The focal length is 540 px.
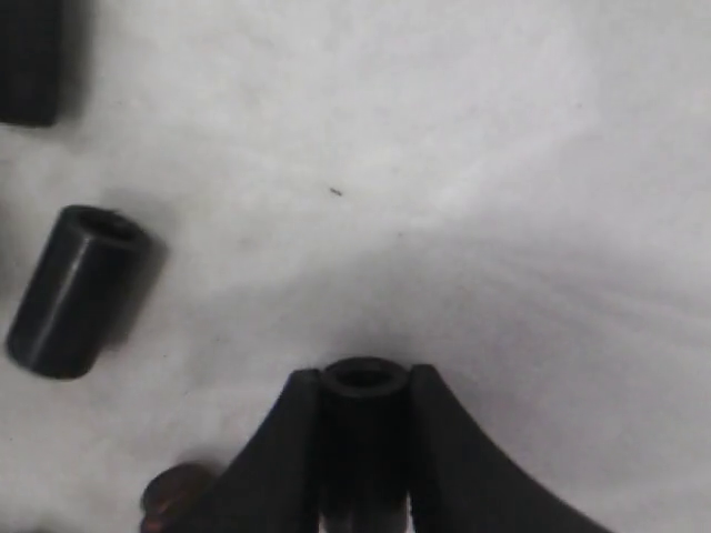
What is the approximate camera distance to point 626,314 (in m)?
0.133

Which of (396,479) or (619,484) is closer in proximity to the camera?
(396,479)

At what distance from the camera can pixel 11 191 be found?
148mm

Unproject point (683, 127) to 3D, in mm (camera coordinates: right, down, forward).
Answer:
(72, -26, 123)

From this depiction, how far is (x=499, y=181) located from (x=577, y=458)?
0.247ft

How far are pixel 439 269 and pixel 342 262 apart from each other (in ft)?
0.081

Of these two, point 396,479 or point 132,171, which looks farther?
point 132,171

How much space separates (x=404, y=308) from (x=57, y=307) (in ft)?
0.273

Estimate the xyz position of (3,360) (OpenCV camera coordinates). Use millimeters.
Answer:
(-102, 33, 157)

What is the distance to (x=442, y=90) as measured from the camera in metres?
0.128

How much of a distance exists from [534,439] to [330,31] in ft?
0.376

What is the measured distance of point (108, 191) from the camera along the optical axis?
145 mm

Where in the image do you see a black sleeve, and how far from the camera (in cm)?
[363,432], 10.2 cm

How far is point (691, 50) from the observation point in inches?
4.69

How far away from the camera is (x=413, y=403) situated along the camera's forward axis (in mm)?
99

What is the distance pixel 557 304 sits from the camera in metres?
0.135

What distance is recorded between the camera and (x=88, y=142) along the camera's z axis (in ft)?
0.468
